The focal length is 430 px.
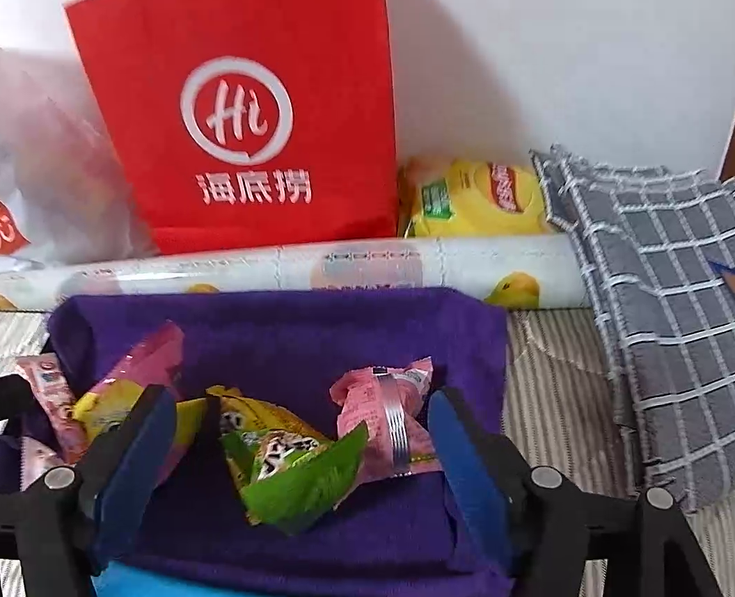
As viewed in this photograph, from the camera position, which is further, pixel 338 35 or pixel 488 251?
pixel 488 251

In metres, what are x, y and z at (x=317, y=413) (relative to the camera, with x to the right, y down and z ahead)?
(-0.032, 0.078, 0.281)

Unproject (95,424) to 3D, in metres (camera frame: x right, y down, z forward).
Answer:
(-0.156, 0.077, 0.207)

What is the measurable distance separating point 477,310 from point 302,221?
0.155m

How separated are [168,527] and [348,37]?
328 mm

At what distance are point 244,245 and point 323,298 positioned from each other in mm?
99

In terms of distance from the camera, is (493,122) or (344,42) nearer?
(344,42)

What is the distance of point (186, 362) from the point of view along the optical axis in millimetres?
310

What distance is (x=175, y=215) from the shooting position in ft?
1.136

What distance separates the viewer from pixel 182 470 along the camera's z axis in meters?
0.248

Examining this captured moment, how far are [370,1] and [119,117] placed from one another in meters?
0.209

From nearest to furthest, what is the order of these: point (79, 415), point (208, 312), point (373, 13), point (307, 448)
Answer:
point (307, 448) → point (373, 13) → point (79, 415) → point (208, 312)

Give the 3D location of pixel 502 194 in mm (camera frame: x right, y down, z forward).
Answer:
(131, -96, 385)

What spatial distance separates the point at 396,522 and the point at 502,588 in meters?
0.075

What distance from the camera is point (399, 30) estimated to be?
13.03 inches

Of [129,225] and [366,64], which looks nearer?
[366,64]

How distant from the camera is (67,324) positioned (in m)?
0.302

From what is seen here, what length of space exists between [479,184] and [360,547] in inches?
12.64

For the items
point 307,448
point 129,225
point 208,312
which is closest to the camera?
point 307,448

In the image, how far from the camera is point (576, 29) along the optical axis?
0.317 m

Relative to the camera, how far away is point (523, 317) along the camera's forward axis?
343 mm

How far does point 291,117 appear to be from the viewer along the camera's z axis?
27.8 centimetres

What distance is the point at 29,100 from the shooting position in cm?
25.9
